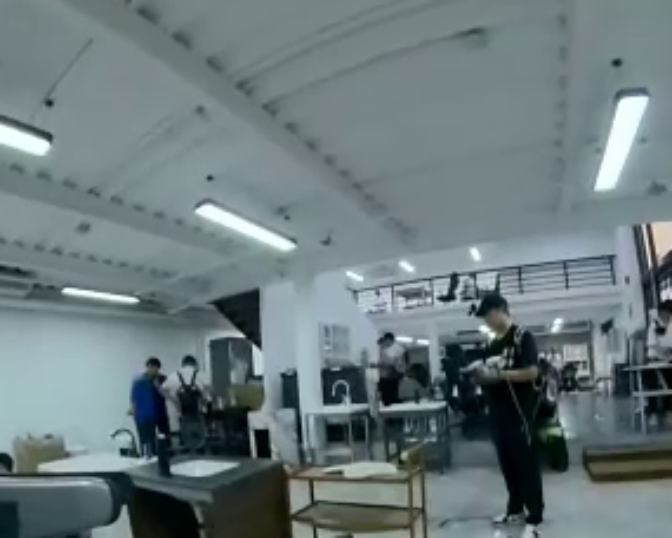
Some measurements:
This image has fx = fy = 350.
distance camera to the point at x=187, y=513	181 centimetres
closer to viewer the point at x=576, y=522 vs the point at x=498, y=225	the point at x=576, y=522
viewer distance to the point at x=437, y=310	481 centimetres
